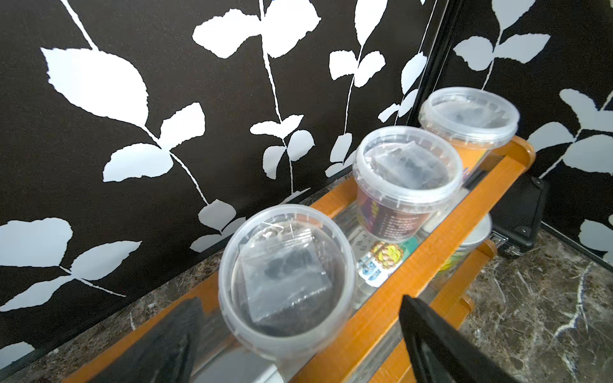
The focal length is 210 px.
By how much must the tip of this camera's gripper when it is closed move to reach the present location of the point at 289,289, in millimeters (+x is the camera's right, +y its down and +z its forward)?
(-5, -7, 2)

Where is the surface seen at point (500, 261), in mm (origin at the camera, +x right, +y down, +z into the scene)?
(414, 148, 445)

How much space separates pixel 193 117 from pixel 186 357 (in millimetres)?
322

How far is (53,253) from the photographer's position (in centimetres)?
33.2

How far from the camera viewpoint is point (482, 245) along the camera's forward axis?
29.5 centimetres

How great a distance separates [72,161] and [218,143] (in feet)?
0.616

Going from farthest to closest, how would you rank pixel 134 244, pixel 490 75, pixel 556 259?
pixel 490 75 > pixel 556 259 > pixel 134 244

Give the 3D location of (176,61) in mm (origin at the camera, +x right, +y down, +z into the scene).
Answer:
(-163, -153, 281)

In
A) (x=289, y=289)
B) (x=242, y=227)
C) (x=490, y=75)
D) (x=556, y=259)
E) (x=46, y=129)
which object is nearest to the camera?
(x=289, y=289)

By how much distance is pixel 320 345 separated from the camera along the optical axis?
0.284 ft

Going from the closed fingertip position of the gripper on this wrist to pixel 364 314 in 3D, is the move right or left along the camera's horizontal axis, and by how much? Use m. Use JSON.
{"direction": "right", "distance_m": 0.042}

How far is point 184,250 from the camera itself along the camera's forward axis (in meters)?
0.486

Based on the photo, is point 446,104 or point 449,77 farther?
point 449,77

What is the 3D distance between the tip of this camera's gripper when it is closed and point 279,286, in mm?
13

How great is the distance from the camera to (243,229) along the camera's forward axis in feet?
0.381

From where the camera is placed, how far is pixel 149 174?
13.61 inches

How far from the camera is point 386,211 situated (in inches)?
5.83

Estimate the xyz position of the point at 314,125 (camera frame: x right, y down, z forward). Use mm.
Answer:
(31, -129, 489)

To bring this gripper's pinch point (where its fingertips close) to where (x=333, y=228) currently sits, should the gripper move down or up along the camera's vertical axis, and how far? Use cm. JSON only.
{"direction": "up", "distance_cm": 2.9}

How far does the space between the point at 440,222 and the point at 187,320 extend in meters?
0.192

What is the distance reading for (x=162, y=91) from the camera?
0.292m

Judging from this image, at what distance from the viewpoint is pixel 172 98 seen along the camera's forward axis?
0.304 metres

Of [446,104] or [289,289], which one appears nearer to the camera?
[289,289]

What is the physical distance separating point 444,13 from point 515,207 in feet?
1.464

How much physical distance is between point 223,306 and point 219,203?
39.9 centimetres

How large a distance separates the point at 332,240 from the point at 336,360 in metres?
0.074

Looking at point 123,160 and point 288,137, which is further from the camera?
point 288,137
